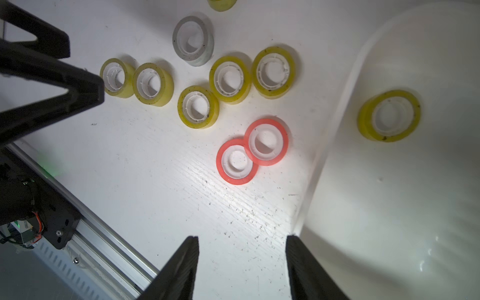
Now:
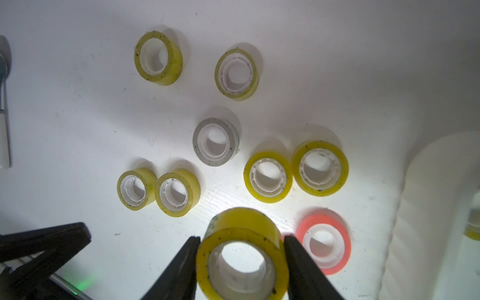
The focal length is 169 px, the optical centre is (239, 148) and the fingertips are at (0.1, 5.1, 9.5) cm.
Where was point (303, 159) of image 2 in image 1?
[261, 62]
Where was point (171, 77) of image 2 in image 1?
out of view
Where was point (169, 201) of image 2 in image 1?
[144, 91]
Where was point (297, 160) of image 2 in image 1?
[255, 64]
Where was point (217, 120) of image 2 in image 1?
[196, 18]
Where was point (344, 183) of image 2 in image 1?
[290, 87]
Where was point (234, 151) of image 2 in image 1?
[206, 49]
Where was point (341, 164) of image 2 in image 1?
[290, 68]
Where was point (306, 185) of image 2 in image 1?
[259, 84]
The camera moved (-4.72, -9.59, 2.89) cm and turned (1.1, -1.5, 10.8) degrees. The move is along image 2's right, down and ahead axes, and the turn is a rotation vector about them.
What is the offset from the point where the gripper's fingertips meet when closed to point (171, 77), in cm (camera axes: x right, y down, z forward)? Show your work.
Match in image 1: out of view, so can't triangulate
Estimated depth: about 18.0 cm
Right of the camera: about -7.2 cm
Down from the camera: about -7.1 cm
From the fingertips = (right, down, depth) - fingertips = (-7.2, -7.1, 18.0) - (0.1, 5.1, 9.5) = (-7.3, -12.2, 8.5) cm
Between the fingers? no
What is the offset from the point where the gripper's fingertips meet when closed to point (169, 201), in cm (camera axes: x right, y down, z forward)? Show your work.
Match in image 1: (144, 91)
Lens distortion: small, but non-square pixels can throw off triangulation
Estimated depth: about 19.1 cm
Right of the camera: about -7.9 cm
Down from the camera: about 5.5 cm
From the fingertips = (right, down, depth) - fingertips = (-7.9, 5.5, 19.1) - (0.1, 5.1, 9.5) = (-8.0, 0.4, 9.6) cm
Between the fingers? no
